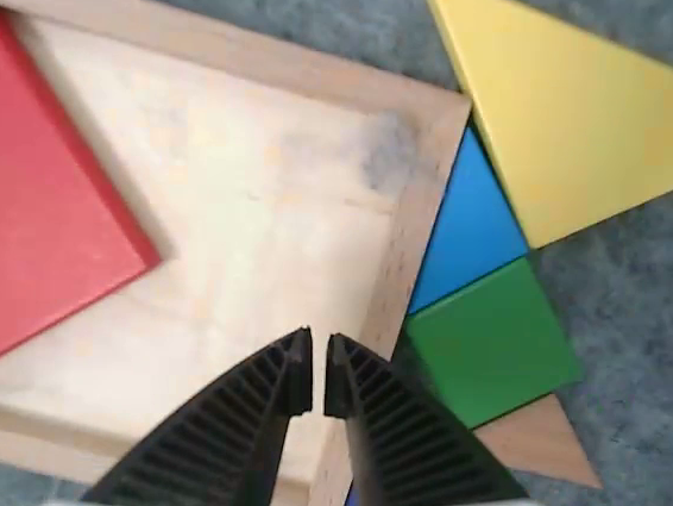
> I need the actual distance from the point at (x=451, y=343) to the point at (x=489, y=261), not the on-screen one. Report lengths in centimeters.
2.4 cm
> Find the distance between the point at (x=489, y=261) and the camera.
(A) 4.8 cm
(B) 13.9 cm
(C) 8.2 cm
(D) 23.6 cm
(B)
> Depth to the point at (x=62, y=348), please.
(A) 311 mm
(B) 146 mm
(B)
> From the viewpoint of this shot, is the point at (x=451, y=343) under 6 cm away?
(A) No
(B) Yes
(A)
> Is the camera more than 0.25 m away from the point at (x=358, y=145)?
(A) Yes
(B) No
(B)
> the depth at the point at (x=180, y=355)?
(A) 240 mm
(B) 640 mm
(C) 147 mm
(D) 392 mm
(C)
